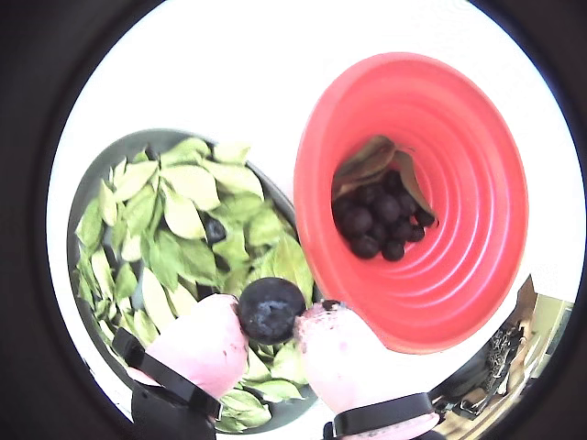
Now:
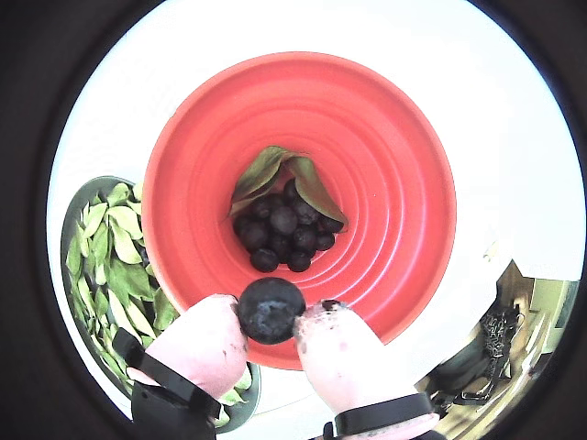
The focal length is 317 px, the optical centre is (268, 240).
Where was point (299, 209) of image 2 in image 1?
[402, 200]
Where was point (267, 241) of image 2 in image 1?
[371, 227]
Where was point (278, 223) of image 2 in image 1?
[384, 210]
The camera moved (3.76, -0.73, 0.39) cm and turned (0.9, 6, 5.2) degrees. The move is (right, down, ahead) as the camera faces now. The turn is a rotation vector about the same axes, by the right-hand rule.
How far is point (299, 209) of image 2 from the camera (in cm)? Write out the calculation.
Match in image 1: (402, 200)
Lens distortion: small
Without the rotation = (402, 200) rotated by (-0.9, -6, -5.2) degrees = (360, 196)
Disparity in x = 360 - 299 = 61 px
Pixels from centre = 360 - 268 = 92 px
Depth = (focal length · move right - pixels from centre · move ahead) / disparity = (317 · 3.76 - 92 · 0.39) / 61 = (1191.92 - 35.88) / 61 = 1156.04 / 61 = 19.0 cm
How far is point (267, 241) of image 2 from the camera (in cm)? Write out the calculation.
Match in image 1: (371, 227)
Lens distortion: small
Without the rotation = (371, 227) rotated by (-0.9, -6, -5.2) degrees = (334, 225)
Disparity in x = 334 - 267 = 67 px
Pixels from centre = 334 - 268 = 66 px
Depth = (focal length · move right - pixels from centre · move ahead) / disparity = (317 · 3.76 - 66 · 0.39) / 67 = (1191.92 - 25.74) / 67 = 1166.18 / 67 = 17.4 cm
